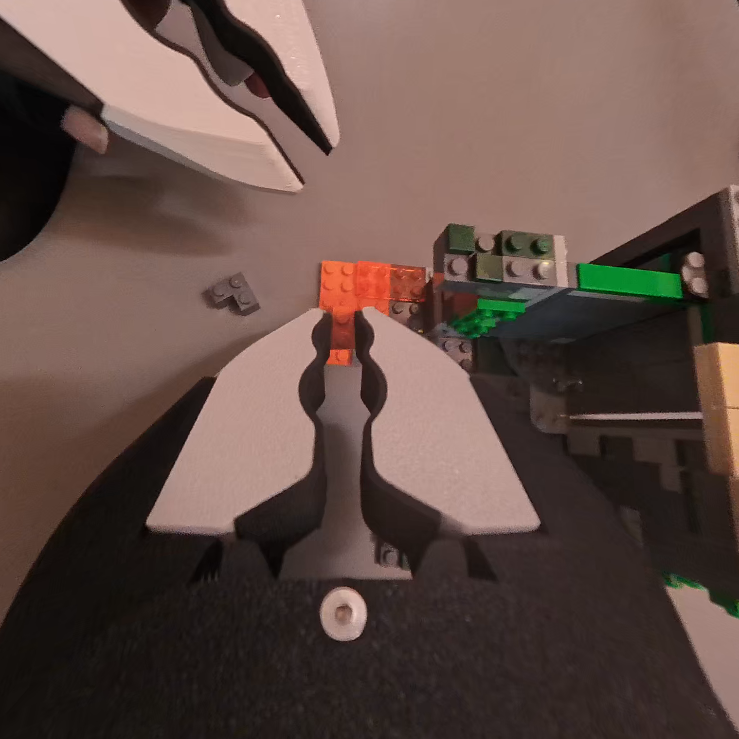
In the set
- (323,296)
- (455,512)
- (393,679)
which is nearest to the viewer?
(393,679)

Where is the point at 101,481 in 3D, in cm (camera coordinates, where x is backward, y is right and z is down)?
(-6.9, -4.8, 2.0)

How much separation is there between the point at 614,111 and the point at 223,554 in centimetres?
28.4

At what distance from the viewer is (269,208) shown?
0.179m

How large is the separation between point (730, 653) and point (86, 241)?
13.09 inches

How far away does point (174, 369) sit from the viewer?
0.536ft

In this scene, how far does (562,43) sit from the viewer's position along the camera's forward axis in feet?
0.720

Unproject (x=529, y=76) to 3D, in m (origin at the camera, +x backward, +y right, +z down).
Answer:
(-0.213, 0.088, -0.165)

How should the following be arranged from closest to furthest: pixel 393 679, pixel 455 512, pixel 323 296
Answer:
pixel 393 679 < pixel 455 512 < pixel 323 296

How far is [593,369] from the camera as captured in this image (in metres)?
0.169

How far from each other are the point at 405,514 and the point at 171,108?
0.113m

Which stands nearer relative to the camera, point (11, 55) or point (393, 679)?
point (393, 679)

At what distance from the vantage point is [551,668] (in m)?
0.050

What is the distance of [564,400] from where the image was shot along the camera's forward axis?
185 mm

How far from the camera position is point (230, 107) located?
10.0 centimetres

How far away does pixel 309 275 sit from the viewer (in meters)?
0.178

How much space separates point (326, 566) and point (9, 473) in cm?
13.1

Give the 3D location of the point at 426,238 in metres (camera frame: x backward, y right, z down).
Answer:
(-0.191, 0.027, -0.066)

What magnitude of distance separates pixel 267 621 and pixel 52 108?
0.138m

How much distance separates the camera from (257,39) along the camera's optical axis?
0.322 feet

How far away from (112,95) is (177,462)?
0.301 feet
